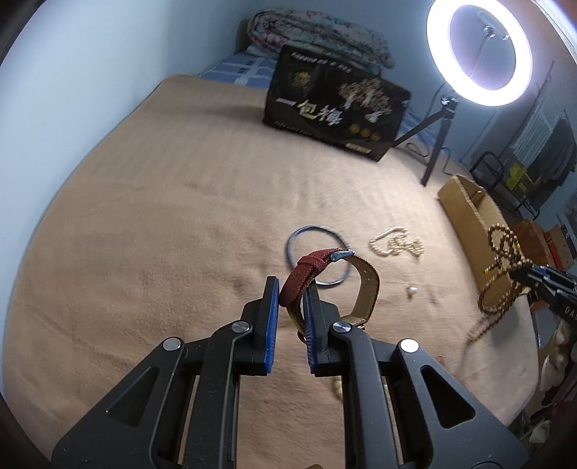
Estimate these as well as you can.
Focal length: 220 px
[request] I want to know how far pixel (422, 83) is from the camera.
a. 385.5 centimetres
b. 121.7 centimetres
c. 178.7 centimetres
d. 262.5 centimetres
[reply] b. 121.7 centimetres
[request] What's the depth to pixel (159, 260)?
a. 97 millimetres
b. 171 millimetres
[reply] b. 171 millimetres
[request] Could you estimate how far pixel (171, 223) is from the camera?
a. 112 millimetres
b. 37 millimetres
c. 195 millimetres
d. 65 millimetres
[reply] c. 195 millimetres
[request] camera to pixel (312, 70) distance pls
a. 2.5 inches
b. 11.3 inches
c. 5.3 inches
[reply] b. 11.3 inches
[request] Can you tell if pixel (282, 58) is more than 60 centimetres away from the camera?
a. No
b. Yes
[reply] a. No
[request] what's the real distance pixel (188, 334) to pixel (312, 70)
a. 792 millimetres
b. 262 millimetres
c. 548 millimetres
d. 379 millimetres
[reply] d. 379 millimetres
